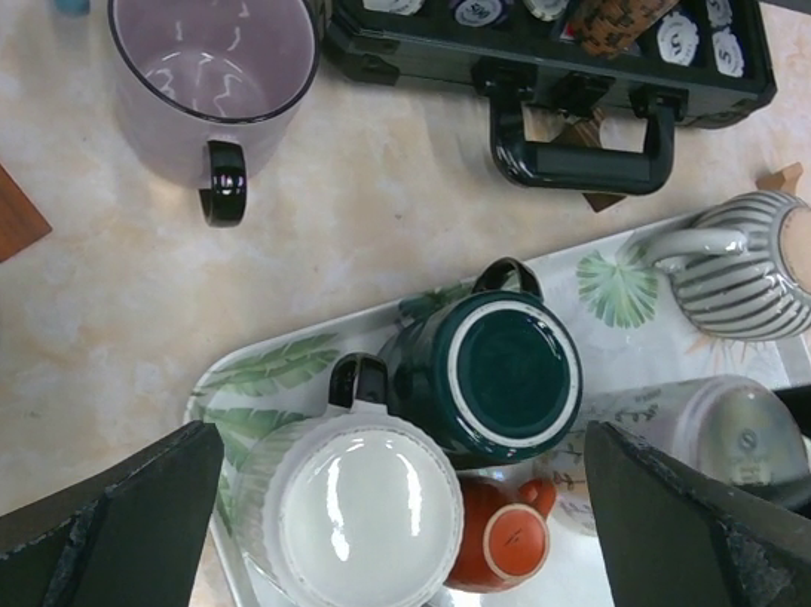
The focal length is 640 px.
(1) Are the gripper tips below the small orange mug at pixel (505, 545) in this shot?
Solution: No.
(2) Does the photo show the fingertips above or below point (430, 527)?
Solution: Above.
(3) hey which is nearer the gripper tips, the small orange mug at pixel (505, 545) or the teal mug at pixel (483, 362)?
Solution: The teal mug.
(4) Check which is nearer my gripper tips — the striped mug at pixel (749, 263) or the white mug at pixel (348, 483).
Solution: The white mug.
